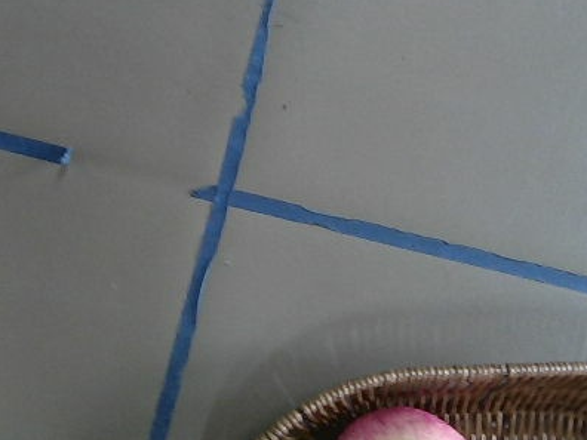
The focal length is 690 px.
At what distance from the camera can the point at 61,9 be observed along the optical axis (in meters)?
0.316

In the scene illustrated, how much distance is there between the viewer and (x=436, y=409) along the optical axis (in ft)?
1.085

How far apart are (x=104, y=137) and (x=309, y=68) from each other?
104 millimetres

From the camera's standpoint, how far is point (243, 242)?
338 mm

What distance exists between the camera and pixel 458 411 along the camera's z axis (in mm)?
334

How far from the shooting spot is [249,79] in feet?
1.074

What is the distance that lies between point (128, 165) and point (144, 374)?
106mm

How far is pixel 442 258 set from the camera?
347 mm

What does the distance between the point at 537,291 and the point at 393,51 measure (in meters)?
0.139

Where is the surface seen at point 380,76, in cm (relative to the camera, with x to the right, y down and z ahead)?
(4.2, -6.9, 33.2)

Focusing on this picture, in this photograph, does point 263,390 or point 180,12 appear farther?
point 263,390

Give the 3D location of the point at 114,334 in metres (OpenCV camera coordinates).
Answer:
(-0.090, 0.057, 0.340)

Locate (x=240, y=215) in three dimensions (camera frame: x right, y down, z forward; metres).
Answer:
(-0.026, -0.002, 0.337)

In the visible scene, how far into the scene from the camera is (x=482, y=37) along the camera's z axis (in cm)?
33.4

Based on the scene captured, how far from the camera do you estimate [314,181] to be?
33.7 centimetres

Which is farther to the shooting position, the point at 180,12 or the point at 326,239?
the point at 326,239

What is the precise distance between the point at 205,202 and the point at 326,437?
0.124 m

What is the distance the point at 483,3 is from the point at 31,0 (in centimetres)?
21.6

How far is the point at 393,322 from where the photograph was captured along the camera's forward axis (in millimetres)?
350

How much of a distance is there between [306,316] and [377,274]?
0.041 meters
